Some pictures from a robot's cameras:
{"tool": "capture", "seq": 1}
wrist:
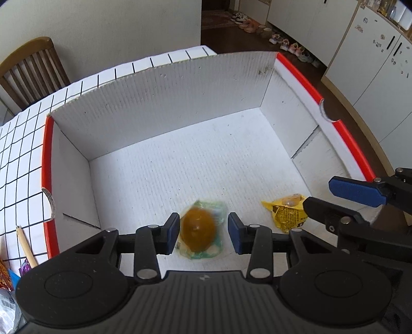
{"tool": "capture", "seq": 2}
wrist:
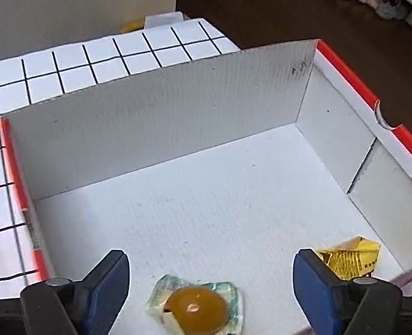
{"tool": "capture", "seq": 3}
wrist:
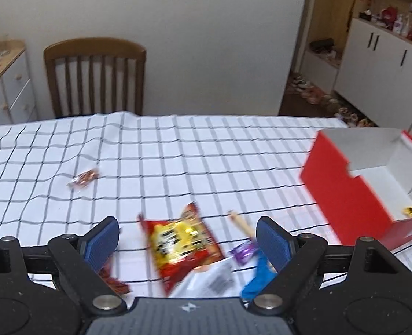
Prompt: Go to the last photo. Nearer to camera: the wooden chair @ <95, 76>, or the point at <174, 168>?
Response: The point at <174, 168>.

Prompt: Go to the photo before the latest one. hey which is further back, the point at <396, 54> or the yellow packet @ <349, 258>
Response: The point at <396, 54>.

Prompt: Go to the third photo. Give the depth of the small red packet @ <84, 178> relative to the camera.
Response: 40.3 centimeters.

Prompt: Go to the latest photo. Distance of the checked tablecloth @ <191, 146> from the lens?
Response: 51.9 centimeters.

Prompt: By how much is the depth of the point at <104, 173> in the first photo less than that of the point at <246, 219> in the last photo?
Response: 17.2 centimeters.

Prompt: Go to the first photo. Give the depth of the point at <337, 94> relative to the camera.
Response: 132.2 centimeters.

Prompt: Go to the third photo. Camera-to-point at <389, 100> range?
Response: 183.8 centimeters.

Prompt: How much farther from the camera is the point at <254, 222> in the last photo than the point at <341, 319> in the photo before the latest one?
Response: 29.8 centimeters.

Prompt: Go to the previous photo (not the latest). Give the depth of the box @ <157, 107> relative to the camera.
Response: 35.3 centimeters.

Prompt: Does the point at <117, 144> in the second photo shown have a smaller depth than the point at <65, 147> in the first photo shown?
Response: No.

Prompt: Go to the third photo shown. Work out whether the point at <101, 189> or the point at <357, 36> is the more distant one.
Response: The point at <357, 36>.

